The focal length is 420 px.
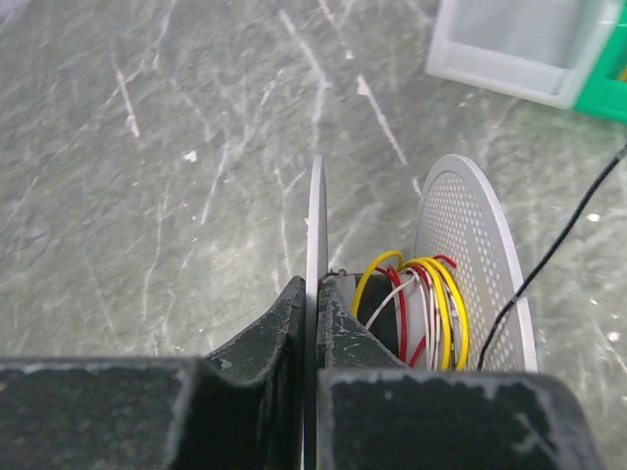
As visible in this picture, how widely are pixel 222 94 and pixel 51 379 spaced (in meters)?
0.424

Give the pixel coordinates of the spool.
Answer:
[478, 235]

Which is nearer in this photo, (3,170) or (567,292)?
(567,292)

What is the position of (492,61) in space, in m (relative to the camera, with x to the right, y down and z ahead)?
(0.143, -0.139, 0.330)

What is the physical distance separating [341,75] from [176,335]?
0.286 metres

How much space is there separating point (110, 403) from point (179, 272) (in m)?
0.384

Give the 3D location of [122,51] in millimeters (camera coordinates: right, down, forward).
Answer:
(-203, -196, 460)

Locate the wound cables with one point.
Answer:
[429, 304]

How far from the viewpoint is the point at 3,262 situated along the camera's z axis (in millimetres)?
444

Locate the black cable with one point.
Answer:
[586,201]

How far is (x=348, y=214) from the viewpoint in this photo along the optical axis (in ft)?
1.236

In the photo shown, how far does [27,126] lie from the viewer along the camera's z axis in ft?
1.537

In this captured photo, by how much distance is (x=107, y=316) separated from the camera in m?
0.409

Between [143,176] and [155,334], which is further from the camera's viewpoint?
[143,176]

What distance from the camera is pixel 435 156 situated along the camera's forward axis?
1.212 feet

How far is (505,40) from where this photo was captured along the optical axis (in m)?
0.373

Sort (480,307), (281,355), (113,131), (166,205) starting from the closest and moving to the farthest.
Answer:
(281,355) → (480,307) → (166,205) → (113,131)

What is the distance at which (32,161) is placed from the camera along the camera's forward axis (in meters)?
0.459

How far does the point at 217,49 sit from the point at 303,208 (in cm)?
19.4

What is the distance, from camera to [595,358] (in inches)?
12.41
